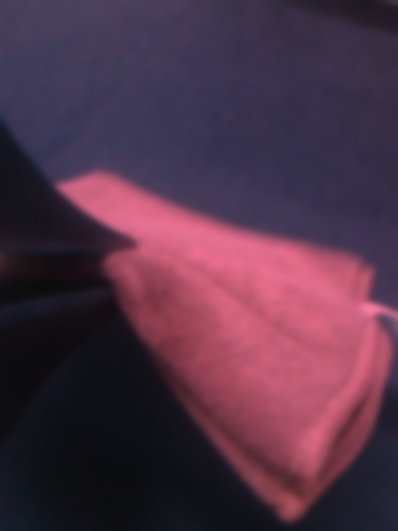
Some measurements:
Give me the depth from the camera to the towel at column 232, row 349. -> around 114 mm
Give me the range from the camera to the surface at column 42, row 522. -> around 161 mm
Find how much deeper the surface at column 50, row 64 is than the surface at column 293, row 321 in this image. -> around 148 mm
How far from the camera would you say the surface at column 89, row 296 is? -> around 89 mm
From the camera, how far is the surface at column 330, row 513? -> around 164 mm
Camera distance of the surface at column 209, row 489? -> around 170 mm
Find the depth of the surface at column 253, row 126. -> around 263 mm
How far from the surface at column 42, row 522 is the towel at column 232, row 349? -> around 113 mm
